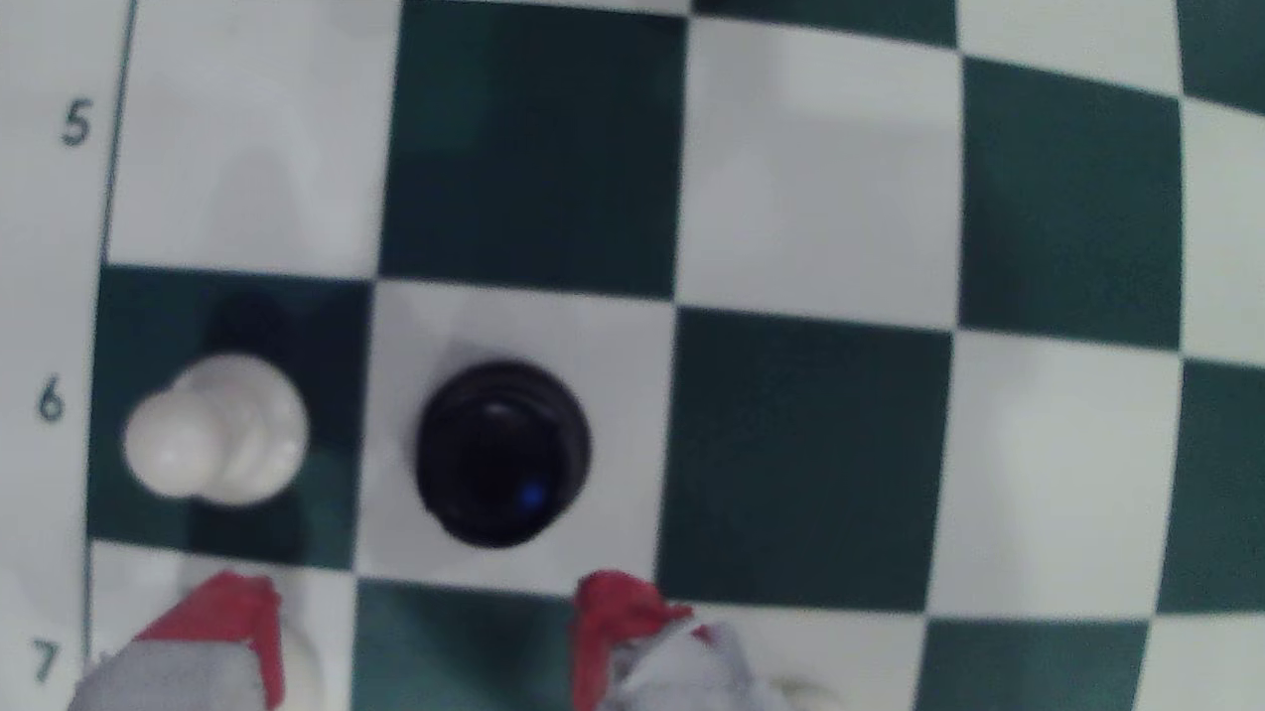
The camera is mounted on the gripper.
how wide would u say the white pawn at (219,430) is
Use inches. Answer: 0.7 in.
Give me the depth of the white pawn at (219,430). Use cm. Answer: 12.5 cm.
